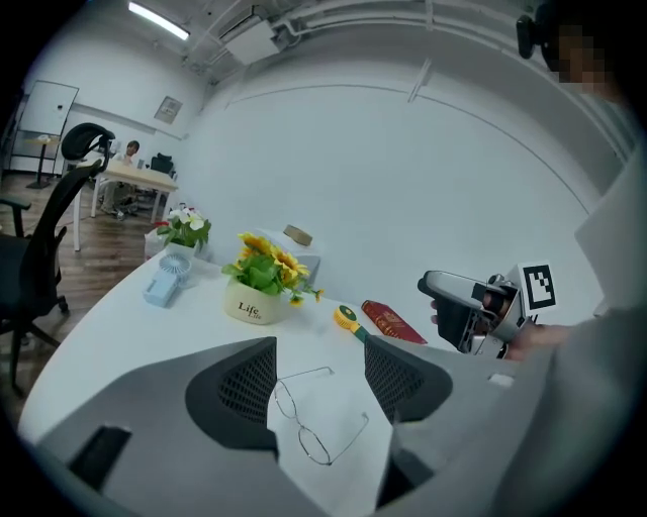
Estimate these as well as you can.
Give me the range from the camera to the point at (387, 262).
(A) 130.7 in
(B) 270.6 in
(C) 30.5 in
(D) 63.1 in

C

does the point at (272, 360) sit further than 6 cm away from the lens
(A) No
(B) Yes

B

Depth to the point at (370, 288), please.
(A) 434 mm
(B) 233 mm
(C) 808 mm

C

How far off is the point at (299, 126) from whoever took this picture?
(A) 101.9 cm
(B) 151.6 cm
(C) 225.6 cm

A

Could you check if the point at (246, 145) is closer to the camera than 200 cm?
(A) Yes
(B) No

A

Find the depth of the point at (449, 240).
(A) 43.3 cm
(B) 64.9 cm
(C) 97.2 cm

B

